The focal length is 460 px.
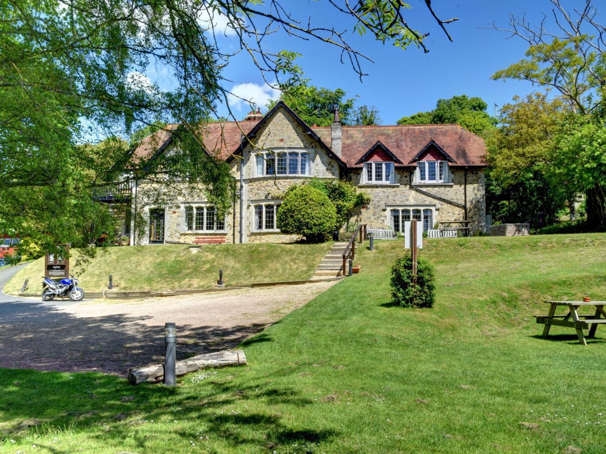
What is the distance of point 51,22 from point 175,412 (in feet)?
26.2

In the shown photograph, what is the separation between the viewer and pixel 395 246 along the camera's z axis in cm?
2534

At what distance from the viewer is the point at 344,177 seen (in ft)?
107

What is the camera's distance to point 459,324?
41.0ft

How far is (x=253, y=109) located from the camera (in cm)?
689

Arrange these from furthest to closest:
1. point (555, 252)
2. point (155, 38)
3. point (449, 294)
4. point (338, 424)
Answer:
point (555, 252), point (449, 294), point (155, 38), point (338, 424)

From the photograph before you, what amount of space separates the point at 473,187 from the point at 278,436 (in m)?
30.4

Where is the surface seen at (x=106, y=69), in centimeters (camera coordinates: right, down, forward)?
(-428, -344, 994)

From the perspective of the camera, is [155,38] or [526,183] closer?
[155,38]

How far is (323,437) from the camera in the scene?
488 centimetres

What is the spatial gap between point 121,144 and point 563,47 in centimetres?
3128

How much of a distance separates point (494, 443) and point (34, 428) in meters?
5.26

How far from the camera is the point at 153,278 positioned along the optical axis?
24734 mm

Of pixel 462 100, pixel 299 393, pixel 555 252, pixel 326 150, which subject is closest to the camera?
pixel 299 393

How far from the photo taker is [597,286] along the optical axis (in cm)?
1550

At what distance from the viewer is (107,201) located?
49.8 ft

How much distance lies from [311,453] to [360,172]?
29.2m

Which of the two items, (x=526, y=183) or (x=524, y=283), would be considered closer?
(x=524, y=283)

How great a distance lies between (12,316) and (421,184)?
25.3 meters

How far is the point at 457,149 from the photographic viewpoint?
3375cm

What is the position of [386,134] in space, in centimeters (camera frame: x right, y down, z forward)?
(656, -725, 3575)

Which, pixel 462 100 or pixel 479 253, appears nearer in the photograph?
pixel 479 253

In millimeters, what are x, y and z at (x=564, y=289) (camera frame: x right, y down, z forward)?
(8893, 2116, 15516)
